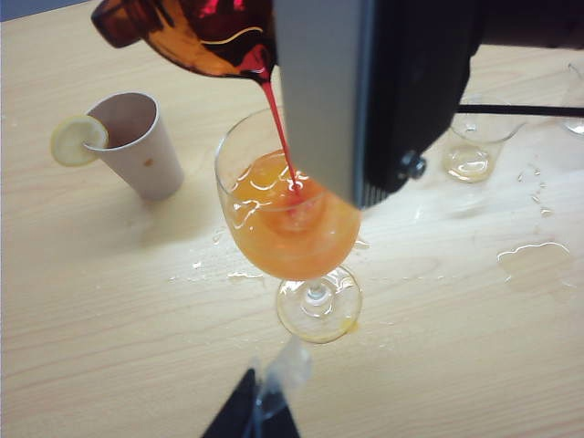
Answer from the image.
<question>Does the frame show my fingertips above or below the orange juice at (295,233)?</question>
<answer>below</answer>
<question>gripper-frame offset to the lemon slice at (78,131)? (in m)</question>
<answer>0.186 left, 0.029 down and 0.288 forward</answer>
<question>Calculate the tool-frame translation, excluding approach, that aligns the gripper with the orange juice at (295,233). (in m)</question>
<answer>0.006 right and 0.025 down</answer>
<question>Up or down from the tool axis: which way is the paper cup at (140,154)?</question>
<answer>down</answer>
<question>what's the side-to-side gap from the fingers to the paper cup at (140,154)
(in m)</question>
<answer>0.139 left</answer>
